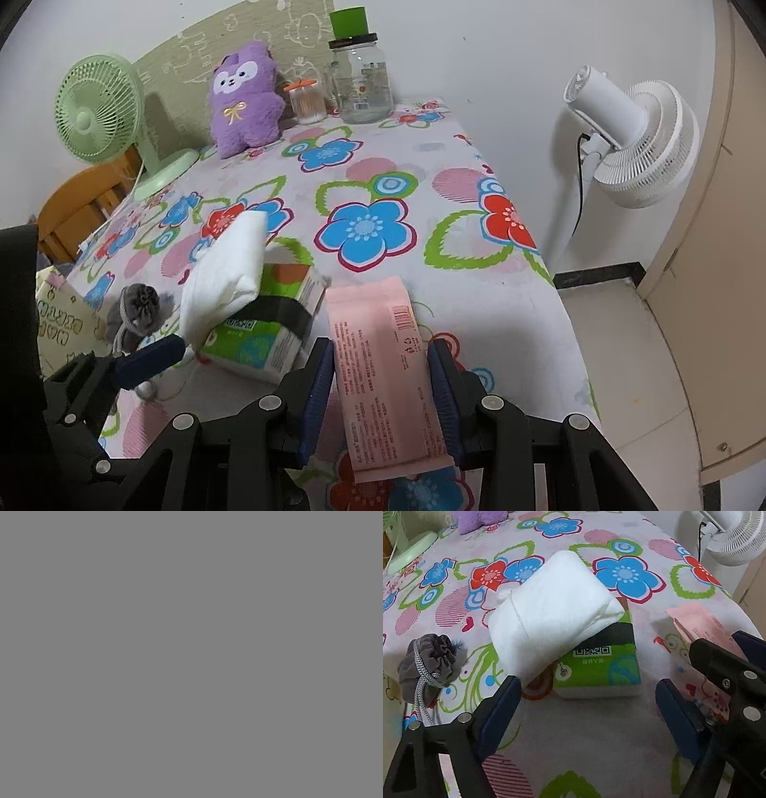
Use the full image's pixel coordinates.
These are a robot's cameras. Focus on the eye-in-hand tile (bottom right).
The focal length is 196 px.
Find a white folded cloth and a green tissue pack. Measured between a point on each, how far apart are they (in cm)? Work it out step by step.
White folded cloth: at (550, 610), depth ≈ 11.6 cm
Green tissue pack: at (601, 664), depth ≈ 11.4 cm
Difference in the image plane ≈ 4.4 cm
Depth difference = 11.6 - 11.4 = 0.2 cm
Distance = sqrt(difference in the image plane^2 + depth difference^2) = sqrt(4.4^2 + 0.2^2) = 4.4 cm
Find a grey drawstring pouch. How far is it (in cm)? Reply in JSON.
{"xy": [429, 661], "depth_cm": 10.7}
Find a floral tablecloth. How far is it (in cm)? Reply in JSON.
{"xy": [617, 537], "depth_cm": 27.4}
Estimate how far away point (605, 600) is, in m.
0.112
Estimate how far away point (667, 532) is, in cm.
63.1
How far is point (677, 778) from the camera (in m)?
0.086
